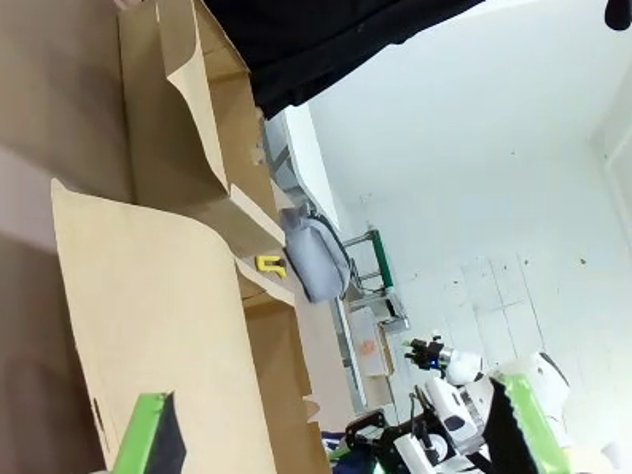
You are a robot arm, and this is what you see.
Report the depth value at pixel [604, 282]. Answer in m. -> Approx. 3.798 metres.
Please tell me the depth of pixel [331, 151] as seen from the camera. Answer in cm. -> Approx. 356.1 centimetres.
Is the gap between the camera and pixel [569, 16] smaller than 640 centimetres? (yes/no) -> Yes.
